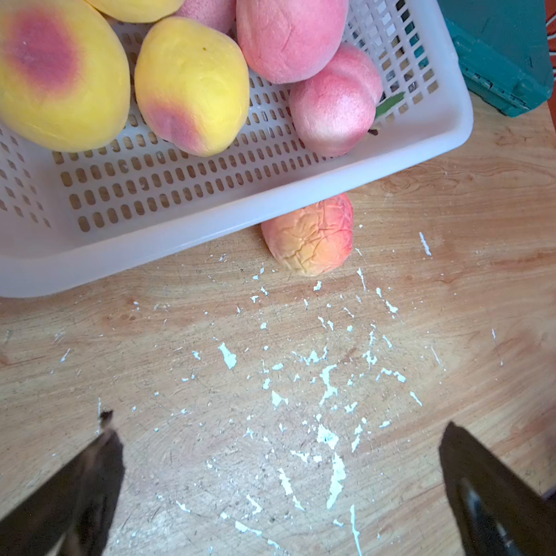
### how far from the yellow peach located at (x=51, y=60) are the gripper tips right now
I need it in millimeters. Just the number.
198

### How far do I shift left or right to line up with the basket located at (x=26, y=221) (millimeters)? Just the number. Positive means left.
131

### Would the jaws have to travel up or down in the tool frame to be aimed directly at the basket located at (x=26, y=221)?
up

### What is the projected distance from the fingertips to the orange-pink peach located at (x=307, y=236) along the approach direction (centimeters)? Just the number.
14.9

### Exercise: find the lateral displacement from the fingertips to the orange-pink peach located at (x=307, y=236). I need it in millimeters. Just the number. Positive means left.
-27

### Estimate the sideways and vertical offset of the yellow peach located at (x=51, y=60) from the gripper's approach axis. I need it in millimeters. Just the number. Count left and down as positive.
112, -105

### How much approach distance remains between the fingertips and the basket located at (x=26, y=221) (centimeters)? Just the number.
9.7

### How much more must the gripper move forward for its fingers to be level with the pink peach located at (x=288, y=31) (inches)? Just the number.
7.0

